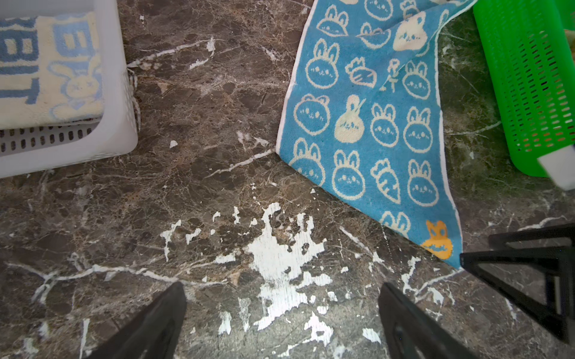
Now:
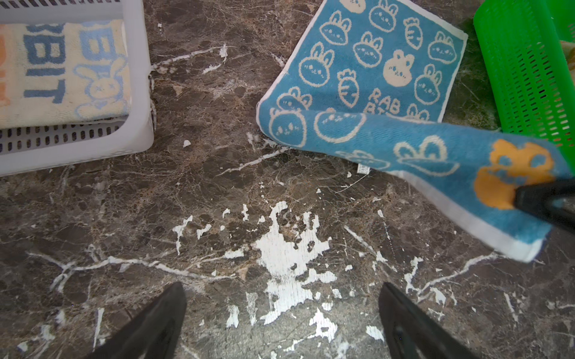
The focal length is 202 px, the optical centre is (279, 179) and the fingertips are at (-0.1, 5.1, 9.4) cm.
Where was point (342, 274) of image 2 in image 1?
[338, 277]
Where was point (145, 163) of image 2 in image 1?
[129, 165]
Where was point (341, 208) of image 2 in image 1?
[336, 209]
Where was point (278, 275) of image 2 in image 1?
[272, 279]
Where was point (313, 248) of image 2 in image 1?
[308, 251]
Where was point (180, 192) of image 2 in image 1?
[167, 195]
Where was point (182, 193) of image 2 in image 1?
[170, 197]
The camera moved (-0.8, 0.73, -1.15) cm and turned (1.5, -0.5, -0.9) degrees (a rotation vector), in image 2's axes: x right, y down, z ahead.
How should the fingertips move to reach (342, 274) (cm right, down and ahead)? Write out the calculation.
Same point in image 1: (338, 277)
Lens distortion: small, but non-square pixels can throw off triangulation
Depth by eye ≈ 26.9 cm
Right of the camera ≈ 8.4 cm
Down from the camera ≈ 11.9 cm
Offset = (right, down, depth) - fingertips = (8.4, 11.9, 26.9) - (-0.1, 5.1, 9.4) = (8.5, 6.8, 17.5) cm
If I closed now, would that point be between the fingertips? no
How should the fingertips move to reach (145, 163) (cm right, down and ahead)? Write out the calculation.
Same point in image 1: (129, 165)
Lens distortion: small
Corrected for the turn = (129, 165) rotated by (-1.5, 0.5, 0.9) degrees = (132, 168)
Disparity in x = 132 - 145 = -13 px
Pixels from centre = 132 - 279 = -147 px
Depth = (focal length * move right - pixels from centre * move ahead) / disparity = (202 * (-0.8) - (-147) * (-1.15)) / (-13) = (-161.6 - 169.05) / (-13) = -330.65 / (-13) = 25.4 cm
Right of the camera = (x - centre x) * depth / focal length = (145 - 279) * 25.4 / 202 = -16.8 cm
Down from the camera = (y - centre y) * depth / focal length = (163 - 179) * 25.4 / 202 = -2.0 cm
Offset = (right, down, depth) - fingertips = (-16.8, -2.0, 25.4) - (-0.1, 5.1, 9.4) = (-16.7, -7.1, 16.0) cm
If I closed now, would that point be between the fingertips? no
